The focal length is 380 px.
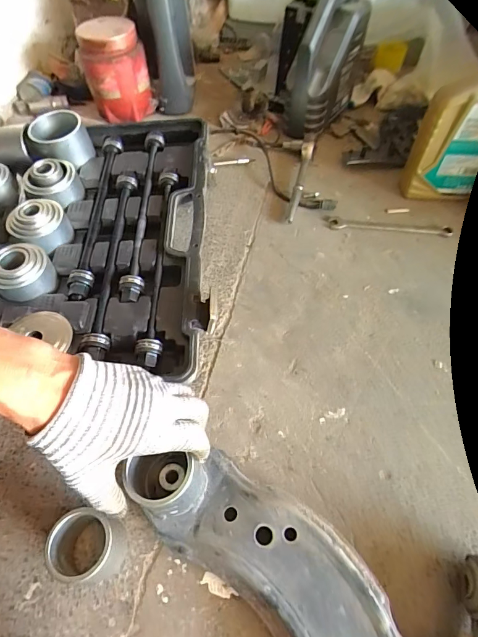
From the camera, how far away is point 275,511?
358 millimetres

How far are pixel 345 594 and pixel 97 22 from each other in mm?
945

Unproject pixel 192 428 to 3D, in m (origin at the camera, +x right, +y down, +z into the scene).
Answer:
(-0.039, 0.092, 0.321)

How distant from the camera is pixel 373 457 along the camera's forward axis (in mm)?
422

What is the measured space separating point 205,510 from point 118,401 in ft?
0.526

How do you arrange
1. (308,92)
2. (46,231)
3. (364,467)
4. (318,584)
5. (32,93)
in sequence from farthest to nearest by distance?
(32,93) → (308,92) → (46,231) → (364,467) → (318,584)

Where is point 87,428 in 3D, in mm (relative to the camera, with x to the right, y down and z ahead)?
(-110, 80, 279)

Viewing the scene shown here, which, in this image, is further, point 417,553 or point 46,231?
point 46,231

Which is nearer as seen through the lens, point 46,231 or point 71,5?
point 46,231

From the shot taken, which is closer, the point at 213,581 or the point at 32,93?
the point at 213,581

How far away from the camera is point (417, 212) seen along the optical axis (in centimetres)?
62.7

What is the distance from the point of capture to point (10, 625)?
1.138ft

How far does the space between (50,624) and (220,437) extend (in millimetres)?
225

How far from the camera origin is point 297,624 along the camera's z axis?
1.028 feet

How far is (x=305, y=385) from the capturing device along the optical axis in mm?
470

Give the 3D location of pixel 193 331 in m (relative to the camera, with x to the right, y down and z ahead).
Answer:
(-0.054, 0.016, 0.457)

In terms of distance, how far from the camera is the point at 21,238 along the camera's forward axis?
53.1 centimetres

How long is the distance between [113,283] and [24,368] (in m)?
0.261

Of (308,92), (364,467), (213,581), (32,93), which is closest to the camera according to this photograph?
(213,581)

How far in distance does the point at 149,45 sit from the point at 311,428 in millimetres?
730

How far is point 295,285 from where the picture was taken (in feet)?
1.819

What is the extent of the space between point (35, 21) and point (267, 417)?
0.957 meters

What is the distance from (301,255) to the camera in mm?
588
